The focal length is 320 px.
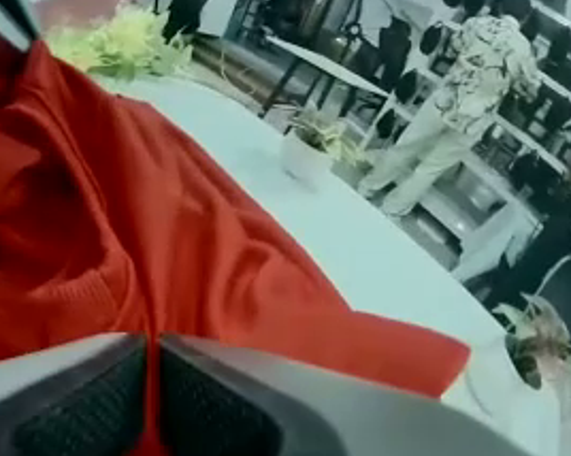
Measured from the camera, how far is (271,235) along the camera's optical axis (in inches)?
9.64

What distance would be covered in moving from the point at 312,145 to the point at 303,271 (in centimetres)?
16.8

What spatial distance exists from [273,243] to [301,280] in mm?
33

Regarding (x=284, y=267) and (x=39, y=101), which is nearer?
(x=39, y=101)

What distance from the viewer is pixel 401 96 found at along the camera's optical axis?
2.72 metres

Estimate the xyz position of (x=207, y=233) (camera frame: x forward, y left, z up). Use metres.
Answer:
(0.207, 0.049, -0.004)

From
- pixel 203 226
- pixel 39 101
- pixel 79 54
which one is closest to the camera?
pixel 39 101

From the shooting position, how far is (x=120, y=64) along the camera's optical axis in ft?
1.11

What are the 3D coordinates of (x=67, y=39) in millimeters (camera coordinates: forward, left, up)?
(303, 266, 247)

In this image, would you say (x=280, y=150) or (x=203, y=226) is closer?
(x=203, y=226)

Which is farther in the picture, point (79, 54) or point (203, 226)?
point (79, 54)

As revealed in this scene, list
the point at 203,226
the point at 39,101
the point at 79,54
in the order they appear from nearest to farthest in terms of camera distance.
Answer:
1. the point at 39,101
2. the point at 203,226
3. the point at 79,54

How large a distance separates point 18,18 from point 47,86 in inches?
3.55

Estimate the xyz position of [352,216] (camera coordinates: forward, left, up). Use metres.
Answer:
(0.384, -0.075, 0.012)

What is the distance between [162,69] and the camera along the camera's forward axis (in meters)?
0.41

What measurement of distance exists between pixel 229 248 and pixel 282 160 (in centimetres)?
20.2

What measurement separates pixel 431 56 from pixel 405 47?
2.679 feet

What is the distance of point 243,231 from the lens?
0.23m

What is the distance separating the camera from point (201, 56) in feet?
11.63

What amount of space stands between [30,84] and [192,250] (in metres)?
0.14

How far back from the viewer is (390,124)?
2.81 m

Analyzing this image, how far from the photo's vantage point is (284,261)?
0.760 feet

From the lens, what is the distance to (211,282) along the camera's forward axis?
182mm
